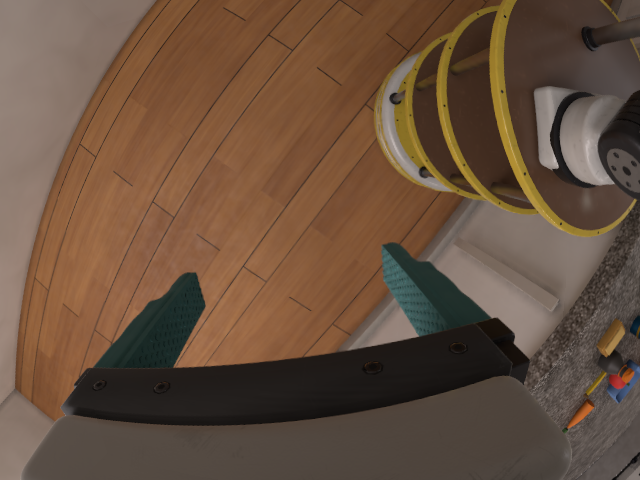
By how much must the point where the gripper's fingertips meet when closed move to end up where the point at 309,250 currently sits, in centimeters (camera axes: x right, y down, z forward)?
(-2.9, 2.5, 122.4)

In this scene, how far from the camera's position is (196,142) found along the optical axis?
123.9 cm

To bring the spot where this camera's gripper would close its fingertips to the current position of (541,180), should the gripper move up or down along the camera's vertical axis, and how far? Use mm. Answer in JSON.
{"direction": "up", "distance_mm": 129}

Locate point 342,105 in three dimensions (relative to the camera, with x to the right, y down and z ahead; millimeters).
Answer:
(95, -567, 1243)

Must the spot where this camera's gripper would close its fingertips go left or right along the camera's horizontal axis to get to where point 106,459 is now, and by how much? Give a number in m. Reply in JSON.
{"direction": "left", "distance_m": 0.023}

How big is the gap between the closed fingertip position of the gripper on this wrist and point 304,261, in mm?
1240

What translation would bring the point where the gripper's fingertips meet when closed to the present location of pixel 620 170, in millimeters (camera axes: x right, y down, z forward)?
(426, -116, 98)

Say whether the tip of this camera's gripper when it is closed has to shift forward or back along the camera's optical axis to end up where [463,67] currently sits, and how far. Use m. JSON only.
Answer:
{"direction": "forward", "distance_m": 0.369}

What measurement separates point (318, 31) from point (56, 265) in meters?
1.810

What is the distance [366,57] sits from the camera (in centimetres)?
118.9

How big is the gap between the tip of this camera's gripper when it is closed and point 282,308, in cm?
134.0

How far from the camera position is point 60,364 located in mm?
1509

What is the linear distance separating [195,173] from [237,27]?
67.4 centimetres

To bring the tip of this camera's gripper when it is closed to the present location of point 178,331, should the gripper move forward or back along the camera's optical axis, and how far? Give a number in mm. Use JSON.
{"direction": "back", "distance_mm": 44}

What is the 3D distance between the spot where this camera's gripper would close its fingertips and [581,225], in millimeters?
640

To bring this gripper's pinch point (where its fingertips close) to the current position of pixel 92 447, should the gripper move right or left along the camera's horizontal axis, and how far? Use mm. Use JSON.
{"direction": "left", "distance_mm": 29}

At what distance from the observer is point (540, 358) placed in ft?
1.954

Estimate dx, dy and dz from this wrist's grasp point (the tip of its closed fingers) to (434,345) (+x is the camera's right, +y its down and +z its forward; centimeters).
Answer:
(4.5, 0.3, -11.5)

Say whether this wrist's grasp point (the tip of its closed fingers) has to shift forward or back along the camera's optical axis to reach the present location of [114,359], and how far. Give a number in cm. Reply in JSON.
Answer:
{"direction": "back", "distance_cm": 9.2}

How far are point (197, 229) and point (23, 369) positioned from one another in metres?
2.049
